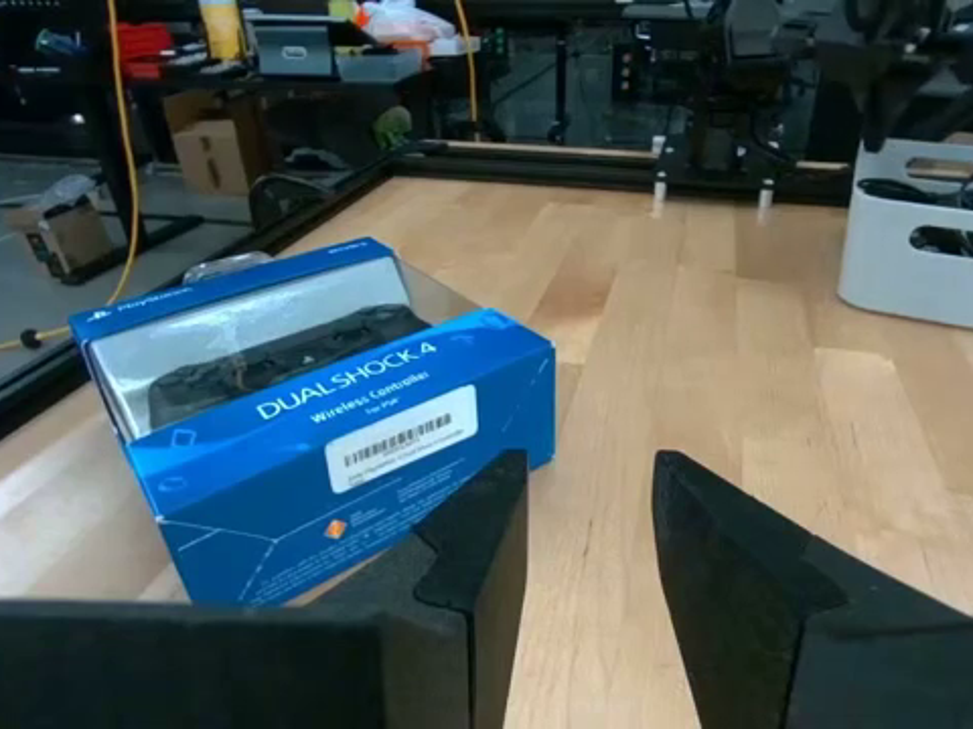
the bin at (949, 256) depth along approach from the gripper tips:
335 mm.
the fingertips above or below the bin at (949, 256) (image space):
Below.
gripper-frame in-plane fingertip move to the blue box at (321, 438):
87 mm left / 50 mm down.
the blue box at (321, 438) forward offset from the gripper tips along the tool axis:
122 mm.
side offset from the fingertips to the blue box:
87 mm left.
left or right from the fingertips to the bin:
Right.
